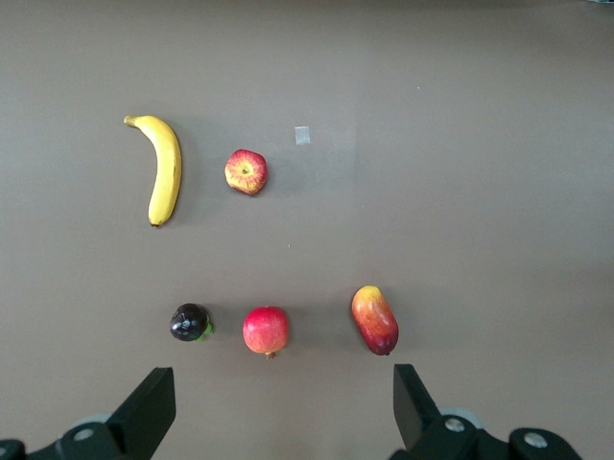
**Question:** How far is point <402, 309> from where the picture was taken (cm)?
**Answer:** 66.5 centimeters

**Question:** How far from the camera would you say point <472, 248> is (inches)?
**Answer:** 25.9 inches

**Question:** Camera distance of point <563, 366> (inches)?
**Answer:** 26.7 inches

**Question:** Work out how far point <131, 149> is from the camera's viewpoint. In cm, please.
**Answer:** 63.7 centimeters

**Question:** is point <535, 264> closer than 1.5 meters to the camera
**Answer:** yes

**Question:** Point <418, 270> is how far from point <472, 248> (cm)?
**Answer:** 10.3 centimeters

